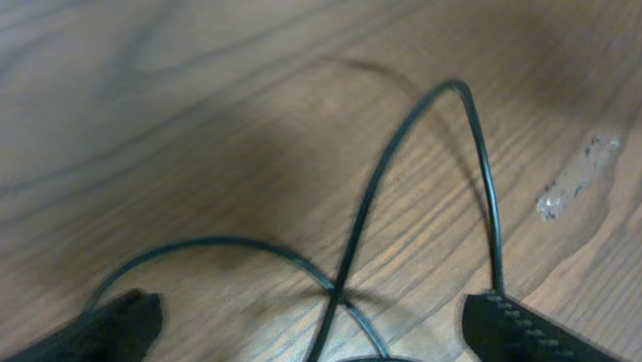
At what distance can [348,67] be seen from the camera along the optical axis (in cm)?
21.0

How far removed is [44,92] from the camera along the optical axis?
0.576ft

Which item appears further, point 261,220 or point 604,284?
point 604,284

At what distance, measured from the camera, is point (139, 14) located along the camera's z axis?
7.70 inches

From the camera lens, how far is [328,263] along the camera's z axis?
179 millimetres

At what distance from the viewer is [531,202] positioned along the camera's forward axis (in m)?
0.209

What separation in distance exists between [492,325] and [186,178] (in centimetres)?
14.8

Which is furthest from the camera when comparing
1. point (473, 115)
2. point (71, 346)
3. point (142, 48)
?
point (473, 115)

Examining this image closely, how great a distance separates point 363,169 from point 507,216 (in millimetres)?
89

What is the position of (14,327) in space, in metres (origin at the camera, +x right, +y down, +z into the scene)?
(-0.134, 0.064, 0.149)

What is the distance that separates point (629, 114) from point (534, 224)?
0.114 metres

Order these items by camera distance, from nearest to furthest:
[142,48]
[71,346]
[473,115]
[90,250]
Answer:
[71,346] → [90,250] → [142,48] → [473,115]

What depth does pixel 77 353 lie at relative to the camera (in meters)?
0.064

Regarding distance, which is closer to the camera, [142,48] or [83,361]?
[83,361]

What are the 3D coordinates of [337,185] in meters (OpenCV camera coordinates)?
(0.009, 0.003, 0.191)

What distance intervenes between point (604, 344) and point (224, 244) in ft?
0.703

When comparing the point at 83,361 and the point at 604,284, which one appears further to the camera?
the point at 604,284

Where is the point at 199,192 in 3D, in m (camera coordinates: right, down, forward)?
(-0.062, 0.006, 0.177)

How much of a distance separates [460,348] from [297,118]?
0.149 m

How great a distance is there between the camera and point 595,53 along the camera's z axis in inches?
9.75

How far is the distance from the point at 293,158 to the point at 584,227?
0.178 metres

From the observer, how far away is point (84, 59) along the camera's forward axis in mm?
184

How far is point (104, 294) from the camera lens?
0.158 m
